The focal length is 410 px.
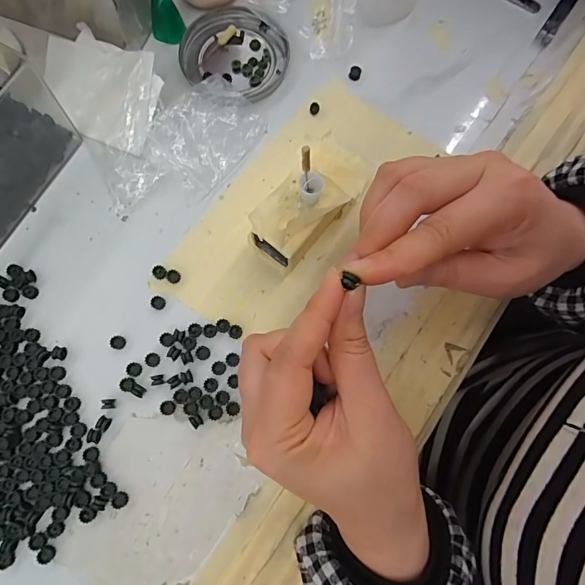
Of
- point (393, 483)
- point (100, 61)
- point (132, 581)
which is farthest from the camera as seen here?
point (100, 61)

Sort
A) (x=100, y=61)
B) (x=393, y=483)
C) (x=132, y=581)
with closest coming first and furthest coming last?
(x=393, y=483) < (x=132, y=581) < (x=100, y=61)

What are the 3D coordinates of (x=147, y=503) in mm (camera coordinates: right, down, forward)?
(-87, 126, 235)

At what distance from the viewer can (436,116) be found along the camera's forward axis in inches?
12.06

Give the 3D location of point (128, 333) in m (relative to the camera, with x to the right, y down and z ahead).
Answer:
(-0.106, 0.027, 0.256)

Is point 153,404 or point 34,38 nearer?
point 153,404

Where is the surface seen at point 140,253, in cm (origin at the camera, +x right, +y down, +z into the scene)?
(-10.4, -2.6, 27.1)

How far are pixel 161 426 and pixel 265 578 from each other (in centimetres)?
10.3

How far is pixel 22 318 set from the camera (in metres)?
0.253

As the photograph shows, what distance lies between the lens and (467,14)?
330 millimetres

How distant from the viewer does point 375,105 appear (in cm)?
30.8

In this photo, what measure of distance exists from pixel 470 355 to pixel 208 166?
0.214 meters

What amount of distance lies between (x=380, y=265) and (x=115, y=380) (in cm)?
17.6

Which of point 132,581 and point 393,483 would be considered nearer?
point 393,483

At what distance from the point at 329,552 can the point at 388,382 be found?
0.101m

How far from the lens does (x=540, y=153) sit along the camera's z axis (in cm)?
29.7

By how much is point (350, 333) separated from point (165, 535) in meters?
0.167

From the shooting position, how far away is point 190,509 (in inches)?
9.24

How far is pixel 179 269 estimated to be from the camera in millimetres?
269

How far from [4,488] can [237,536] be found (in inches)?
5.47

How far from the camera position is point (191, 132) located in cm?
28.0

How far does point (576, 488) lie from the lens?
7.54 inches

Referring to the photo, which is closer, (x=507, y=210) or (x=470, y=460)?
(x=507, y=210)
